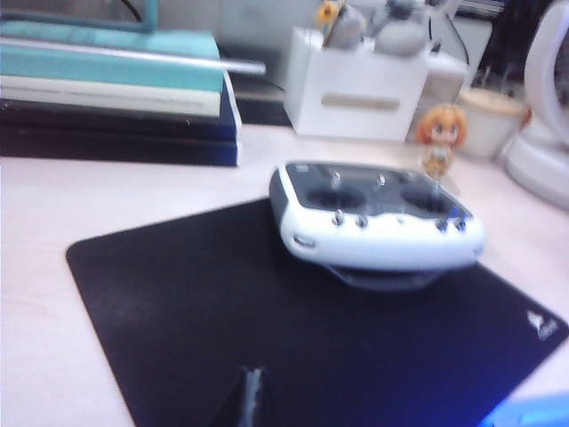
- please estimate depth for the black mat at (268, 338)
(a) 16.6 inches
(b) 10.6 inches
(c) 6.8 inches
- (b) 10.6 inches
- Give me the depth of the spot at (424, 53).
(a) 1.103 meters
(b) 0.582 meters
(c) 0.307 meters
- (b) 0.582 meters
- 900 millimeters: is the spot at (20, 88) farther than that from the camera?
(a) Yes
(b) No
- (b) No
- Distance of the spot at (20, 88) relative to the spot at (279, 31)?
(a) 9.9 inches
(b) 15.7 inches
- (b) 15.7 inches
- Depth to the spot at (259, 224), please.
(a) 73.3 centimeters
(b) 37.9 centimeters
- (b) 37.9 centimeters
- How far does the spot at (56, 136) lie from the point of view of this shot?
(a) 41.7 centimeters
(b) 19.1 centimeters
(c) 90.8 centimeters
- (a) 41.7 centimeters
